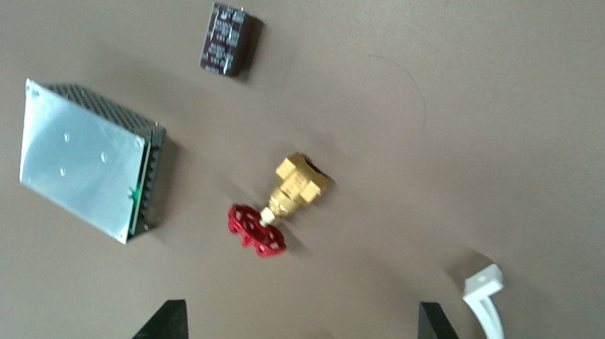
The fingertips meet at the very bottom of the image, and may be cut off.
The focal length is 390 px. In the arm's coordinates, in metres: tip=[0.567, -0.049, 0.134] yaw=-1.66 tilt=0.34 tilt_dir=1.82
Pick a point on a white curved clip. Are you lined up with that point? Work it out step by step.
White curved clip: at (488, 307)
Where the gripper would land: (372, 221)
Gap right in the image ≈ 0.084 m
Gap up in the image ≈ -0.049 m
Image right, in the arm's axes = (cos(yaw), sin(yaw)) = (cos(-1.66), sin(-1.66)) = (-0.089, -0.996)
Image up, in the arm's axes = (-sin(yaw), cos(yaw)) = (0.996, -0.089)
Move = gap right × image right + gap up × image up = 0.084 × (-0.089, -0.996) + (-0.049) × (0.996, -0.089) = (-0.056, -0.079) m
New position = tip + move = (0.567, -0.049) + (-0.056, -0.079) = (0.511, -0.128) m
Distance to move = √((-0.056)² + (-0.079)²) = 0.097 m
Lined up (within 0.02 m)? 0.097 ≥ 0.02, so no
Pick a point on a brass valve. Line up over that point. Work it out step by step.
Brass valve: at (289, 194)
Where the gripper would land: (372, 221)
Gap right in the image ≈ -0.055 m
Gap up in the image ≈ 0.023 m
Image right, in the arm's axes = (cos(yaw), sin(yaw)) = (cos(-1.66), sin(-1.66)) = (-0.089, -0.996)
Image up, in the arm's axes = (-sin(yaw), cos(yaw)) = (0.996, -0.089)
Move = gap right × image right + gap up × image up = -0.055 × (-0.089, -0.996) + 0.023 × (0.996, -0.089) = (0.028, 0.053) m
New position = tip + move = (0.567, -0.049) + (0.028, 0.053) = (0.595, 0.004) m
Distance to move = √(0.028² + 0.053²) = 0.060 m
Already lined up (within 0.02 m)? 0.060 ≥ 0.02, so no
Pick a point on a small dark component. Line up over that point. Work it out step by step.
Small dark component: at (228, 38)
Where the gripper would land: (372, 221)
Gap right in the image ≈ -0.097 m
Gap up in the image ≈ 0.133 m
Image right, in the arm's axes = (cos(yaw), sin(yaw)) = (cos(-1.66), sin(-1.66)) = (-0.089, -0.996)
Image up, in the arm's axes = (-sin(yaw), cos(yaw)) = (0.996, -0.089)
Move = gap right × image right + gap up × image up = -0.097 × (-0.089, -0.996) + 0.133 × (0.996, -0.089) = (0.141, 0.085) m
New position = tip + move = (0.567, -0.049) + (0.141, 0.085) = (0.708, 0.036) m
Distance to move = √(0.141² + 0.085²) = 0.165 m
Already lined up (within 0.02 m)? 0.165 ≥ 0.02, so no
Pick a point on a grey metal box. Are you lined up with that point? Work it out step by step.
Grey metal box: at (90, 159)
Where the gripper would land: (372, 221)
Gap right in the image ≈ -0.230 m
Gap up in the image ≈ 0.045 m
Image right, in the arm's axes = (cos(yaw), sin(yaw)) = (cos(-1.66), sin(-1.66)) = (-0.089, -0.996)
Image up, in the arm's axes = (-sin(yaw), cos(yaw)) = (0.996, -0.089)
Move = gap right × image right + gap up × image up = -0.230 × (-0.089, -0.996) + 0.045 × (0.996, -0.089) = (0.065, 0.225) m
New position = tip + move = (0.567, -0.049) + (0.065, 0.225) = (0.632, 0.176) m
Distance to move = √(0.065² + 0.225²) = 0.234 m
Lined up (within 0.02 m)? 0.234 ≥ 0.02, so no
